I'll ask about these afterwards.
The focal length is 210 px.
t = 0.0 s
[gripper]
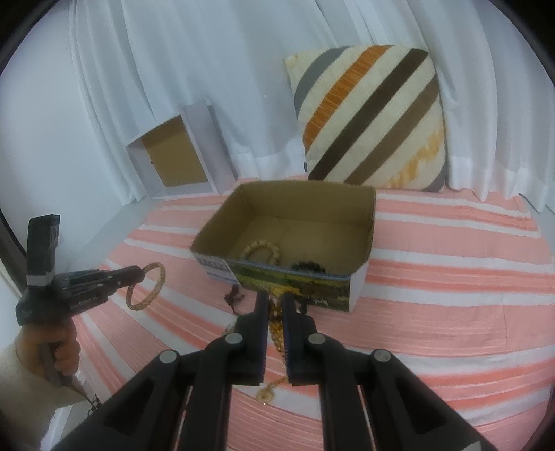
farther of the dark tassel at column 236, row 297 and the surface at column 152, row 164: surface at column 152, row 164
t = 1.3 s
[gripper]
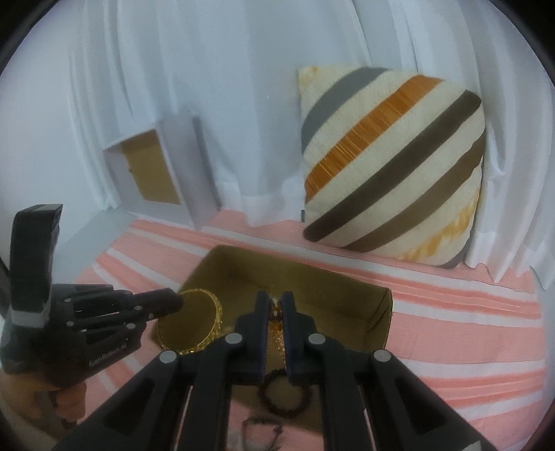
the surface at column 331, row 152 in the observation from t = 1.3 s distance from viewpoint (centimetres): 35.4
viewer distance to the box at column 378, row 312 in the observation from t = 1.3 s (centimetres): 27.4
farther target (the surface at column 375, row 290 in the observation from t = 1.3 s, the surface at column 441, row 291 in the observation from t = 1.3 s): surface at column 441, row 291 in the observation from t = 1.3 s
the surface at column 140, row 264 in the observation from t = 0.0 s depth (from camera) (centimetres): 51.3
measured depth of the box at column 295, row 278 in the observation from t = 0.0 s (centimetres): 26.8
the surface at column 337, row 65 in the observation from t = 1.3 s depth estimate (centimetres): 29.2
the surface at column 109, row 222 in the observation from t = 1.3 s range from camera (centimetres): 73.2
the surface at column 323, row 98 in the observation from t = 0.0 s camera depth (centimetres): 41.6
